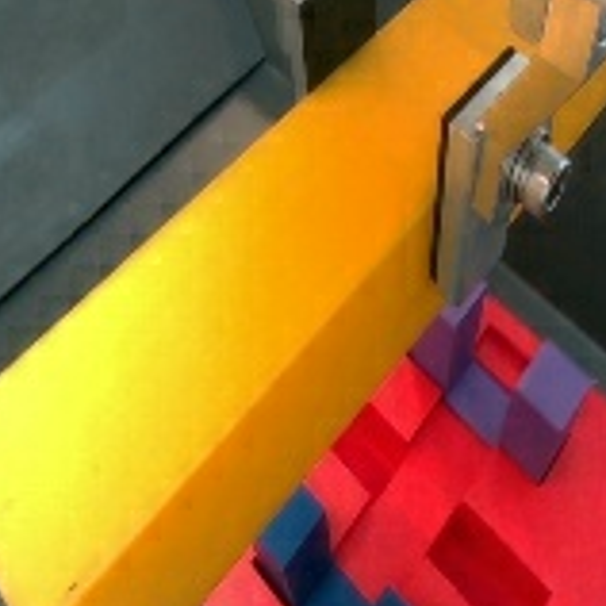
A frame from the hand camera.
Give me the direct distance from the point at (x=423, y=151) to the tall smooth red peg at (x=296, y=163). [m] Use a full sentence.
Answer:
This photo doesn't show any tall smooth red peg.
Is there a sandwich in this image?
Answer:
no
